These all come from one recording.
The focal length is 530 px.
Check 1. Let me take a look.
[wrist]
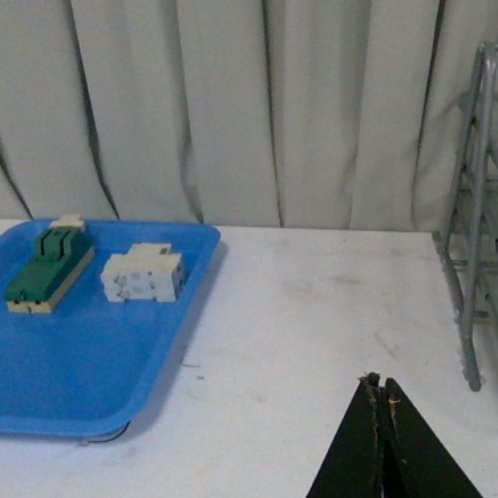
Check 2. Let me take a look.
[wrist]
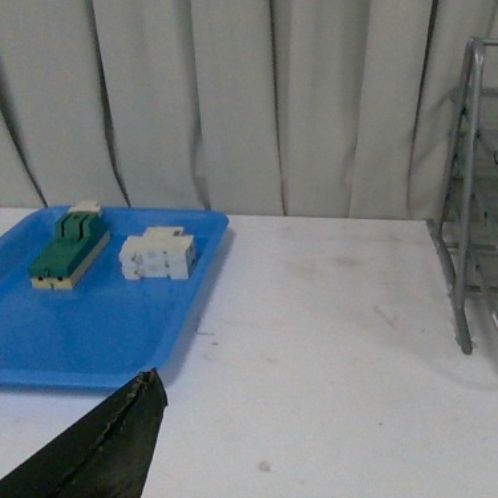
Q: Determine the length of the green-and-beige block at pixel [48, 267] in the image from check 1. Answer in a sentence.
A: It comes to about 12.3 centimetres.
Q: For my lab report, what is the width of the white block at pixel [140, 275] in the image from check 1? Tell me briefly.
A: Somewhere near 8.3 centimetres.
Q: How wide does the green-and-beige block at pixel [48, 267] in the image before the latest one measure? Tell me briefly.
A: Best guess: 5.6 centimetres.
